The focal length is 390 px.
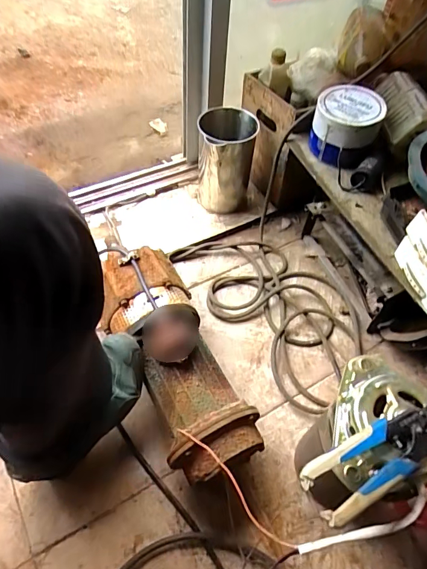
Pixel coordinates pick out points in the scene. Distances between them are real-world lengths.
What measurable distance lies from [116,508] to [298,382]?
0.374m

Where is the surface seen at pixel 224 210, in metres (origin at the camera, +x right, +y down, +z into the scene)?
(0.026, -0.183, 0.966)

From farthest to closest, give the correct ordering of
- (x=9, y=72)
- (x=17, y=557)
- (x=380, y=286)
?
(x=9, y=72) → (x=380, y=286) → (x=17, y=557)

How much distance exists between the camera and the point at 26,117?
3.592 feet

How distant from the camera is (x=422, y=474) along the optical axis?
417mm

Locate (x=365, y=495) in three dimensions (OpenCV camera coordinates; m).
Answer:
(0.150, 0.208, 0.389)

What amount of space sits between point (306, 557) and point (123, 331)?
438 millimetres

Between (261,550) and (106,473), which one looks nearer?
(261,550)

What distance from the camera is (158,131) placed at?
3.672 ft

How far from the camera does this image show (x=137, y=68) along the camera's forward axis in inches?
52.39

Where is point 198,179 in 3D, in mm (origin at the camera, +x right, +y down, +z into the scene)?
(-40, -271, 1019)

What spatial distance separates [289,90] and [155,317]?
23.72 inches

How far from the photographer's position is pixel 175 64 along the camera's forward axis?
5.226ft

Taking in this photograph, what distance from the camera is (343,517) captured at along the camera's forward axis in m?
0.379

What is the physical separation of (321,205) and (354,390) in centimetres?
45.8

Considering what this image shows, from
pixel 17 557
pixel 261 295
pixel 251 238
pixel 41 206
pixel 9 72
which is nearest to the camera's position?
pixel 41 206

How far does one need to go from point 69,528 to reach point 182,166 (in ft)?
2.748

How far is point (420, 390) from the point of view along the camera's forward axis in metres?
0.471

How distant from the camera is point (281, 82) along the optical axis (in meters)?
0.852

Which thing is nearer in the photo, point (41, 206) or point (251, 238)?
point (41, 206)

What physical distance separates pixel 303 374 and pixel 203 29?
2.104ft

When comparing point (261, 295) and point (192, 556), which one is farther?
point (261, 295)

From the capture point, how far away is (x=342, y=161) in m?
0.739
